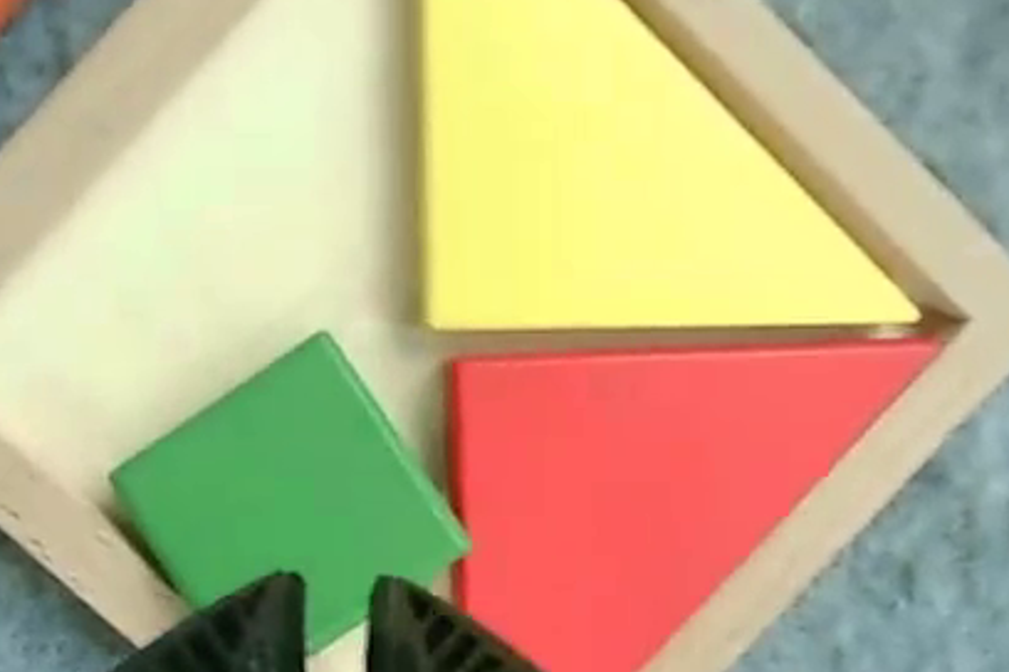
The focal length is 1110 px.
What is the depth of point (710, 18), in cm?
14.9
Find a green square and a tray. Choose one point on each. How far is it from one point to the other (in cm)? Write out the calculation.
Green square: pixel (285, 485), depth ≈ 14.9 cm
Tray: pixel (775, 87), depth ≈ 15.1 cm
Offset across the image ≈ 8.5 cm
Depth offset = 15.1 − 14.9 = 0.2 cm
Straight-line distance = √(offset across the image² + depth offset²) = √(8.5² + 0.2²) = 8.5 cm
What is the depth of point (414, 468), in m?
0.150
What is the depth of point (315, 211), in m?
0.155
